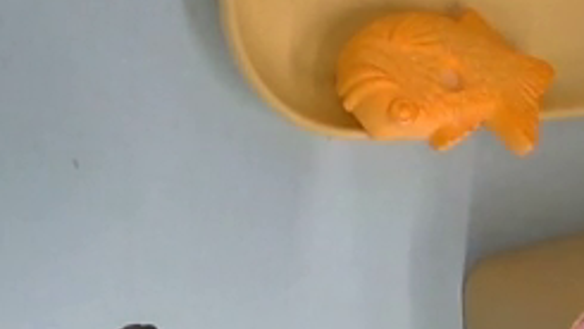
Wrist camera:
### How far should the jaws open to grab the orange fish-shaped snack near (432, 77)? Measure in inches.
1.3 inches

